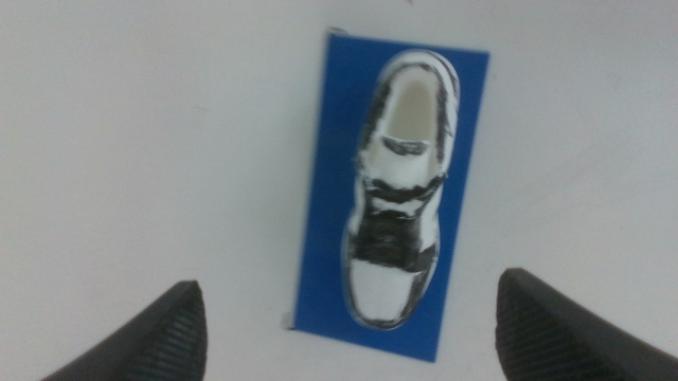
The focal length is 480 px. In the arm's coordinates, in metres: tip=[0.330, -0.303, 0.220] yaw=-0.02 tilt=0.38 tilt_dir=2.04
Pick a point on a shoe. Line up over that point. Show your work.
Shoe: pixel (392, 239)
Where the gripper would land: (397, 240)
Gap right in the picture ~ -0.003 m
Gap up in the picture ~ 0.001 m
Picture right, in the arm's axes = (cos(yaw), sin(yaw)) = (cos(-0.02), sin(-0.02)) = (1.000, -0.020)
Picture up, in the arm's axes = (-sin(yaw), cos(yaw)) = (0.020, 1.000)
Move = gap right * picture right + gap up * picture up = -0.003 * (1.000, -0.020) + 0.001 * (0.020, 1.000) = (-0.003, 0.001) m
Target = tip + move = (0.330, -0.303) + (-0.003, 0.001) = (0.327, -0.302) m
Length of the move = sqrt((-0.003)**2 + 0.001**2) = 0.003 m
Already lined up (within 0.02 m)? 0.003 < 0.02, so yes
